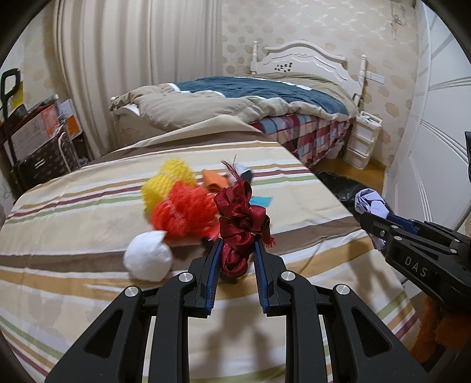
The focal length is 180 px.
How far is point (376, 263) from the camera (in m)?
0.164
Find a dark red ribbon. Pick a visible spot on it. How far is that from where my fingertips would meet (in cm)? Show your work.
Where the fingertips would meet: pixel (236, 245), depth ≈ 13.1 cm
Dark red ribbon: pixel (240, 227), depth ≈ 11.7 cm
Forward = object depth - fingertip depth = 11.7 - 13.1 = -1.4 cm
Right of the fingertips ≈ 0.3 cm
Down from the fingertips ≈ -1.6 cm
Total distance = sqrt(forward^2 + right^2 + down^2) = sqrt((-1.4)^2 + 0.3^2 + (-1.6)^2) = 2.1 cm
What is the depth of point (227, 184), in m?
0.247
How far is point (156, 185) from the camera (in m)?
0.201
